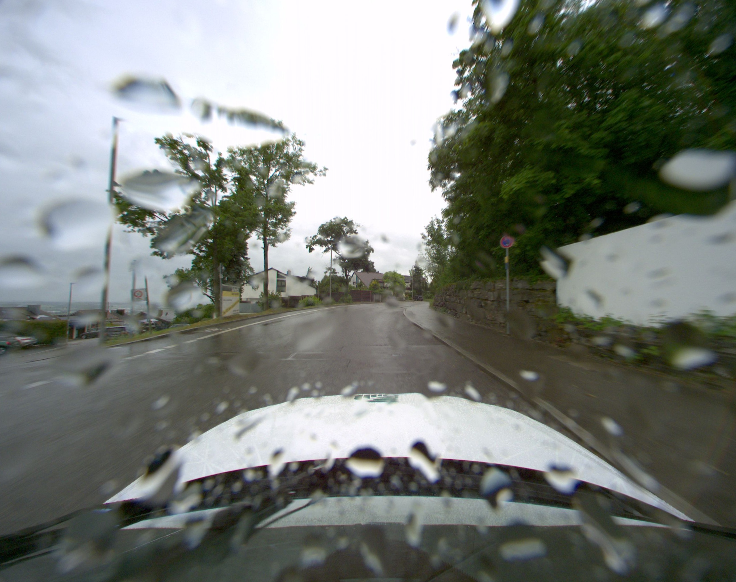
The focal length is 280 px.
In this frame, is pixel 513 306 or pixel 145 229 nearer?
pixel 513 306

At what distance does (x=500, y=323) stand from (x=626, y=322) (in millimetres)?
4204

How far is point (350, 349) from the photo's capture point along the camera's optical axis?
7.32 meters

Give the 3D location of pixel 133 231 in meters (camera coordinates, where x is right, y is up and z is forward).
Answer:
(-13.26, 3.17, 15.23)

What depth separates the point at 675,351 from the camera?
4.42 metres

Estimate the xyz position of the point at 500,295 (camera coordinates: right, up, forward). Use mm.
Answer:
(5010, -227, 10830)

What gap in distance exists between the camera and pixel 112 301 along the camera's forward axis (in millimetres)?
14379

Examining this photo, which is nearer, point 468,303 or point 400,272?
point 468,303

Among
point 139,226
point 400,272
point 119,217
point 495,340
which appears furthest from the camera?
point 400,272

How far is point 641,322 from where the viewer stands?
544cm

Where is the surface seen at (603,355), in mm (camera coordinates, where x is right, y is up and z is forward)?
(4730, -1329, 5649)

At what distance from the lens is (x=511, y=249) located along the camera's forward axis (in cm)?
964

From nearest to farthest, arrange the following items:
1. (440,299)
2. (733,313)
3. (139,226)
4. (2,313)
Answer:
(733,313) < (139,226) < (440,299) < (2,313)

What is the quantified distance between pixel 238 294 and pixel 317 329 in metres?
9.03

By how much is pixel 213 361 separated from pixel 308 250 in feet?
121

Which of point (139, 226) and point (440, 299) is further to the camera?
point (440, 299)

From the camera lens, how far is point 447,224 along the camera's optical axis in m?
15.7

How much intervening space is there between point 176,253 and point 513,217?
18161 millimetres

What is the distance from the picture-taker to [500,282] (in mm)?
10804

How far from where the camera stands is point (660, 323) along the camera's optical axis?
5.74 m

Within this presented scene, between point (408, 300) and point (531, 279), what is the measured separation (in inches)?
2072

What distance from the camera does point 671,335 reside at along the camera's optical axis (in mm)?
4834

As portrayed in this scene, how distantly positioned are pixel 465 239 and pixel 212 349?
37.0 ft
